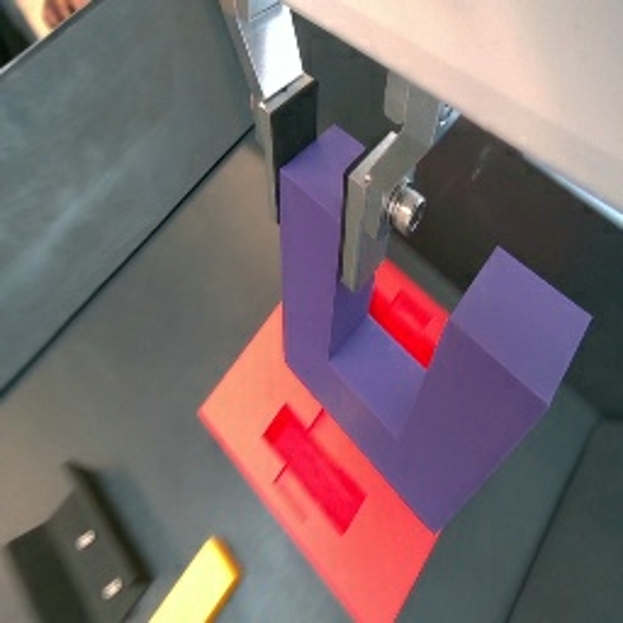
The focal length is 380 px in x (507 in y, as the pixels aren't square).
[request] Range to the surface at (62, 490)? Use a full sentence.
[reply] The surface at (62, 490) is at a depth of 42.3cm.
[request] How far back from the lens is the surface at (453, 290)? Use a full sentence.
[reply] The surface at (453, 290) lies at roughly 47.1cm from the camera.
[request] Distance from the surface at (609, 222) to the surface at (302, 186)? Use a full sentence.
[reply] The Euclidean distance from the surface at (302, 186) to the surface at (609, 222) measures 32.5cm.
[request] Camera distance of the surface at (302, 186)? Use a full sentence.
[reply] From the lens, the surface at (302, 186) is about 13.5cm away.
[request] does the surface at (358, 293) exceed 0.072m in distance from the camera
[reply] Yes.
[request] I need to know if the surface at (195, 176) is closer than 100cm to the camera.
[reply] Yes.
